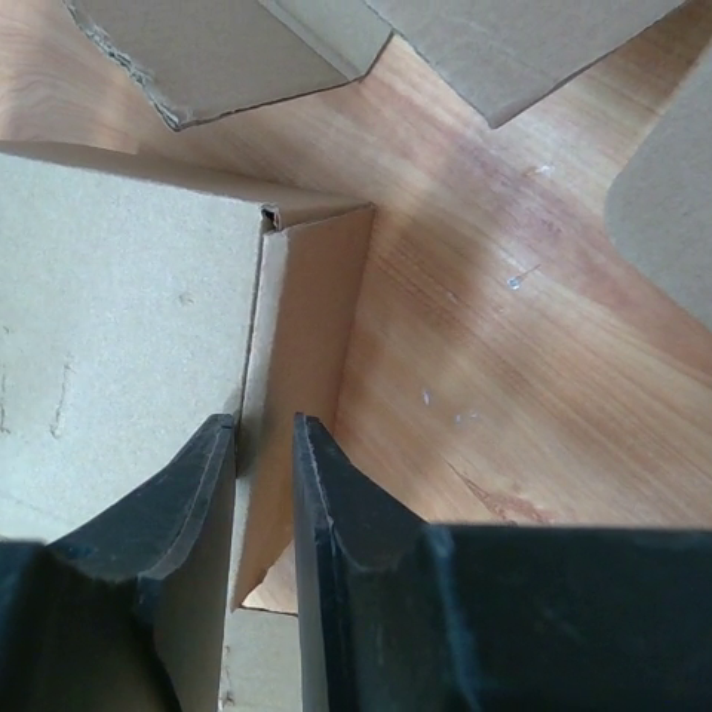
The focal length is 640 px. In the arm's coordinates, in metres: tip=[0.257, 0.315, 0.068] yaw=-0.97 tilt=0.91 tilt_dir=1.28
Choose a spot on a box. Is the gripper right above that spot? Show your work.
Box: pixel (220, 58)
Where the gripper would land: (332, 393)
Error right in the picture ≈ -0.020 m
Error up in the picture ≈ 0.086 m
Picture right, in the arm's axes = (cos(yaw), sin(yaw)) = (cos(-0.97), sin(-0.97)) = (0.565, -0.825)
Picture up, in the arm's axes = (-sin(yaw), cos(yaw)) = (0.825, 0.565)
Move = error right * picture right + error up * picture up = -0.020 * (0.565, -0.825) + 0.086 * (0.825, 0.565) = (0.060, 0.065) m
New position = tip + move = (0.257, 0.315) + (0.060, 0.065) = (0.317, 0.380) m
Distance to move = sqrt(0.060^2 + 0.065^2) = 0.088 m
Lined up (within 0.02 m)? 0.088 >= 0.02, so no
